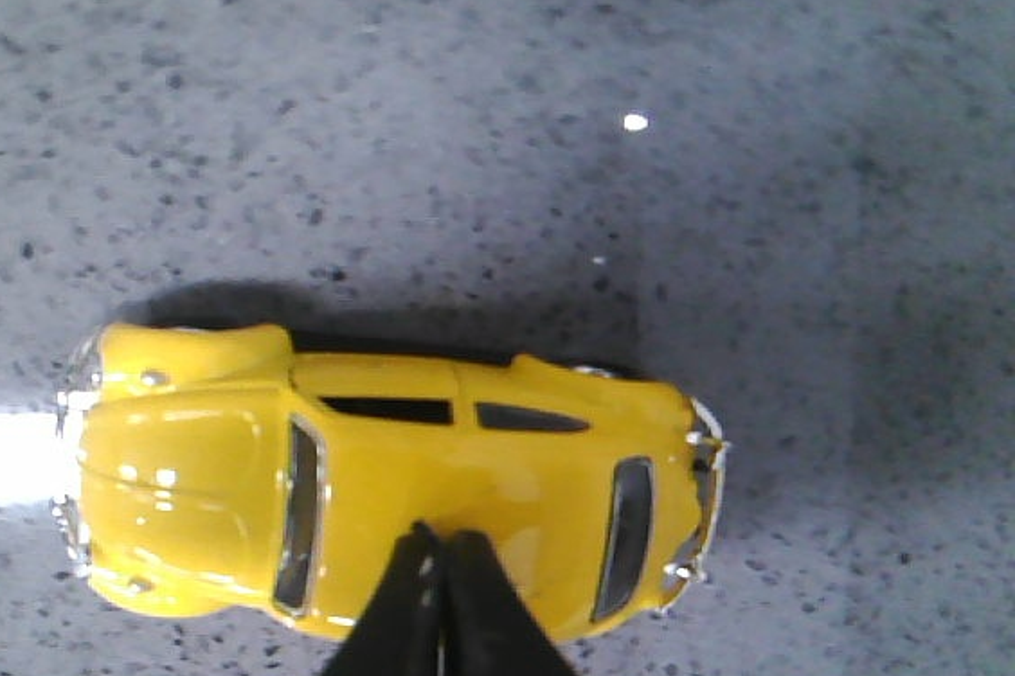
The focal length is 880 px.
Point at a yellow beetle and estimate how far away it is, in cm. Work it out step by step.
Location: (245, 470)
Edges: (66, 453), (713, 529)
Size in the image = √((713 − 66)² + (529 − 453)²) = 651 px
Physical size ≈ 10.0 cm
Distance from the camera = focal length × physical size / size in the image = 880 × 10.0 / 651 = 13.5 cm
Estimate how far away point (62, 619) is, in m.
0.162
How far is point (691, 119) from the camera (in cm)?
16.0
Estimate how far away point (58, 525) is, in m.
0.159
